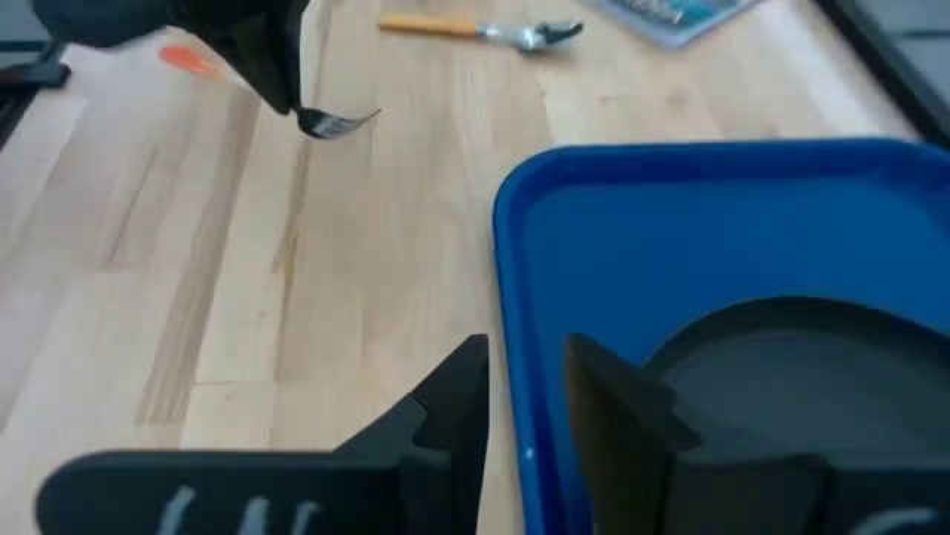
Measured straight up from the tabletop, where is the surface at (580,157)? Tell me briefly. It's 0.8 inches up.
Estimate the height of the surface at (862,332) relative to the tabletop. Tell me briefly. Its height is 0.9 inches.
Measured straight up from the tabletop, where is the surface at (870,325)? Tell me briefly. It's 1.0 inches up.
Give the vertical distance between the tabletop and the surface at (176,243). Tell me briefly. It's 0.0 inches up.
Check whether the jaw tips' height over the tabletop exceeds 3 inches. Yes
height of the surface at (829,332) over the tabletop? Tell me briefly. It's 0.7 inches up.
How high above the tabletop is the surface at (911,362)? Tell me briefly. It's 0.9 inches up.
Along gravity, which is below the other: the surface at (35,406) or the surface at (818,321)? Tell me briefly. It's the surface at (35,406).
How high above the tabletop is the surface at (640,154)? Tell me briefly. It's 0.8 inches up.
